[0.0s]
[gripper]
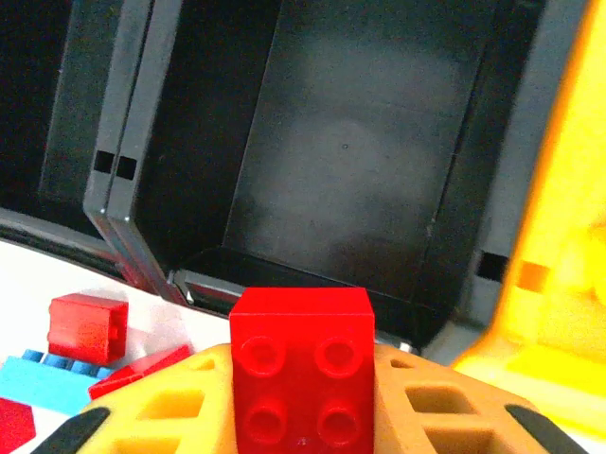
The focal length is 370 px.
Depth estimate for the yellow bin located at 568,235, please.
3.6 inches from the camera.
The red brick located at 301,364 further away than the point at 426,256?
no
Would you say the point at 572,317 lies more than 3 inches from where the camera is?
yes
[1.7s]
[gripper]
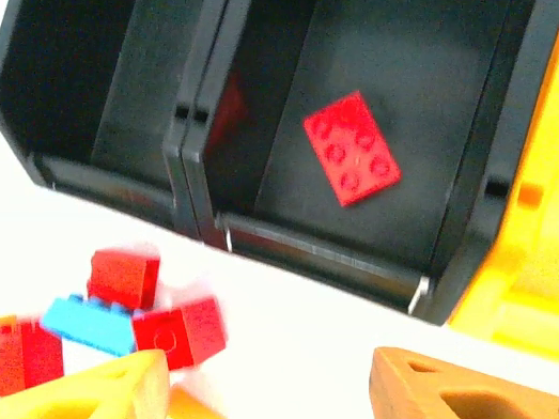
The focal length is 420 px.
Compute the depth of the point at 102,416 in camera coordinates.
Depth: 2.4 inches.
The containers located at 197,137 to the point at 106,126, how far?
Looks like 5.3 inches.
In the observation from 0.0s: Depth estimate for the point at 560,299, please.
It's roughly 6.3 inches from the lens.
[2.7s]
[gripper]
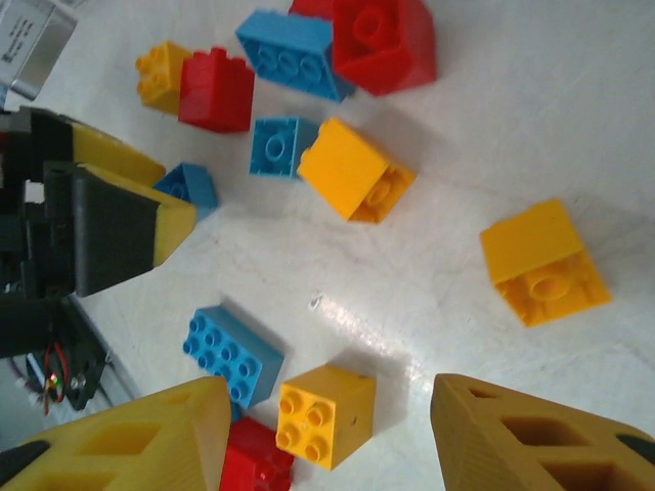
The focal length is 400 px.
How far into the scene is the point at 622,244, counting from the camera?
5.8 inches or so.
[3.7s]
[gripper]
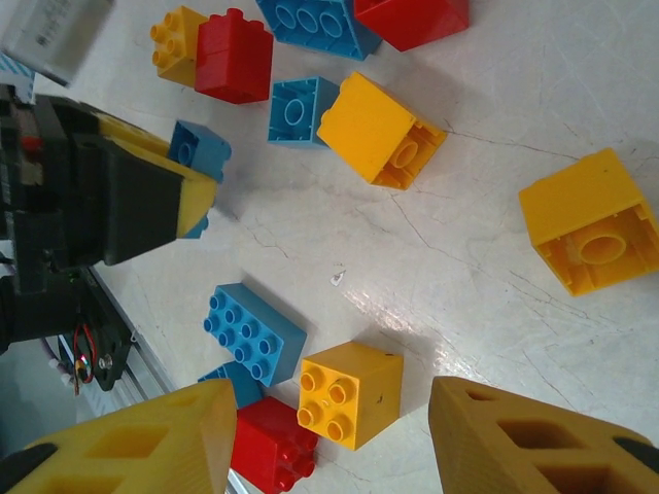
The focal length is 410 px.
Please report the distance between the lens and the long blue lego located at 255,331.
9.0 inches or so.
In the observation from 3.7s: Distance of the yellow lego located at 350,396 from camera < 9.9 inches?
yes
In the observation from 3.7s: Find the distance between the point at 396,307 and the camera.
It's 7.7 inches away.
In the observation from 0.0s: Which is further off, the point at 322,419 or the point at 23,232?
I think the point at 23,232.
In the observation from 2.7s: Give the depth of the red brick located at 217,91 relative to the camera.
It's about 9.2 inches away.
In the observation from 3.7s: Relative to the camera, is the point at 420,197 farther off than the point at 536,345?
yes
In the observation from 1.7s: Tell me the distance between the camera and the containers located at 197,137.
The depth is 6.6 inches.
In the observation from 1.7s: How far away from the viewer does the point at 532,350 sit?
It's roughly 6.7 inches from the lens.
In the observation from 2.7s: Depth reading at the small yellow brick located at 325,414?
Around 7.0 inches.
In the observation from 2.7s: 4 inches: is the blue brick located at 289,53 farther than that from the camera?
yes
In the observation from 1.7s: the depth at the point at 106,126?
Somewhere near 10.7 inches.
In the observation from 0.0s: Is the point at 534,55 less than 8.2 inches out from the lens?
yes
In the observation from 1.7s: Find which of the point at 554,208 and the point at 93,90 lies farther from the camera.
The point at 93,90 is farther.
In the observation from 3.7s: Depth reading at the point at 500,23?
Estimated at 6.4 inches.
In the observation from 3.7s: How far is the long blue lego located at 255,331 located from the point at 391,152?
Looks like 5.0 inches.
